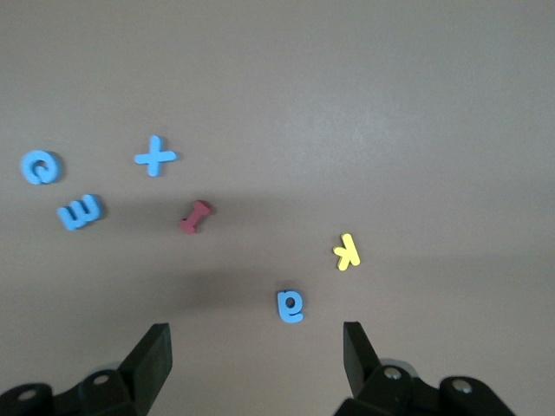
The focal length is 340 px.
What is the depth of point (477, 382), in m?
0.100
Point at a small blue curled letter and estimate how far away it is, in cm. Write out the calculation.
Location: (83, 211)
Endpoints: (61, 222), (99, 202)
Span in the image = √((99 − 61)² + (222 − 202)²) = 43 px
Real span ≈ 4.1 cm
Distance = focal length × real span / span in the image = 340 × 4.1 / 43 = 32.4 cm
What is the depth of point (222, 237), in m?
0.328
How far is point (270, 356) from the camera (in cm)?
34.4
